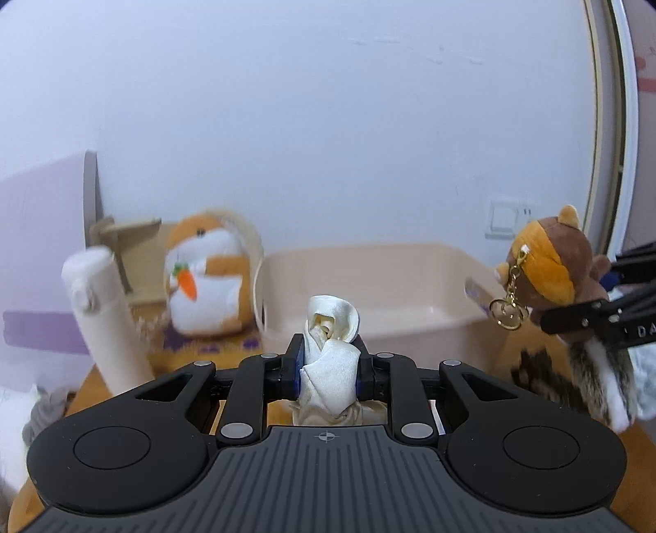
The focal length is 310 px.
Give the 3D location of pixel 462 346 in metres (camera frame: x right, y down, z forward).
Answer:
(0.134, 0.077, 0.277)

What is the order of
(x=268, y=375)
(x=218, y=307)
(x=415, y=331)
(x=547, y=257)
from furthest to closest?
1. (x=218, y=307)
2. (x=415, y=331)
3. (x=547, y=257)
4. (x=268, y=375)

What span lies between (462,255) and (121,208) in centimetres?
59.9

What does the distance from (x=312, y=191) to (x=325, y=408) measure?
18.16 inches

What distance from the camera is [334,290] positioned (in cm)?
45.3

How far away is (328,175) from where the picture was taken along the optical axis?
517 mm

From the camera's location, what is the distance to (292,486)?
0.146ft

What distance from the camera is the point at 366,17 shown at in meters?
0.403

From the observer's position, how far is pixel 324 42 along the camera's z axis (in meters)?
0.417

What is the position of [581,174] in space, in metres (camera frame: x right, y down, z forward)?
(0.689, -0.254, 0.582)

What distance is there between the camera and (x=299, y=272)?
1.416ft

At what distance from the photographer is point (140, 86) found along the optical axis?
0.395 metres

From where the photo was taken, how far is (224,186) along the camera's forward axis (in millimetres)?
497

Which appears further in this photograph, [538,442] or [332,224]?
[332,224]

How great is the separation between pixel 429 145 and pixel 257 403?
559 mm

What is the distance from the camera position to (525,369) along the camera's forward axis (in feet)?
0.997

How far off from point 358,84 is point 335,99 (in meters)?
0.049

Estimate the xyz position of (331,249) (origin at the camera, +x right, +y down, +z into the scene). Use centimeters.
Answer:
(0.7, -2.6, 43.0)

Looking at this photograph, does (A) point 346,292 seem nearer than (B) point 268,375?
No

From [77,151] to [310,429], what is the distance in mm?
652

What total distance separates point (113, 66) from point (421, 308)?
71.2 cm

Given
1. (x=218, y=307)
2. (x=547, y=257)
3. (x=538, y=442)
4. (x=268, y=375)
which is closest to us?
(x=538, y=442)

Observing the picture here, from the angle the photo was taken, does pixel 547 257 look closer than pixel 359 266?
Yes
